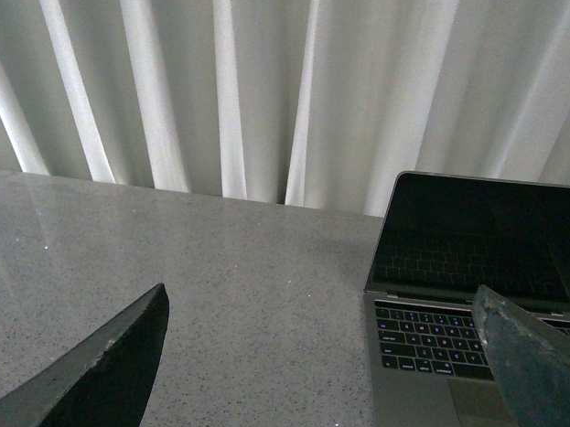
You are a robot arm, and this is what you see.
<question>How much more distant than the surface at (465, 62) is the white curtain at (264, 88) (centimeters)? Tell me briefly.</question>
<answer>Something like 8 cm.</answer>
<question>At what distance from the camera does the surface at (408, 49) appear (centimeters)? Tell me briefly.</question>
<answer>About 55 cm.</answer>
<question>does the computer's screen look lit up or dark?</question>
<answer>dark, nothing showing</answer>
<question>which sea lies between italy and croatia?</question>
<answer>the adriatic sea</answer>
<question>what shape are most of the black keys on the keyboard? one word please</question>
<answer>square</answer>
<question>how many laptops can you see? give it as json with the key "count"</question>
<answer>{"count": 1}</answer>
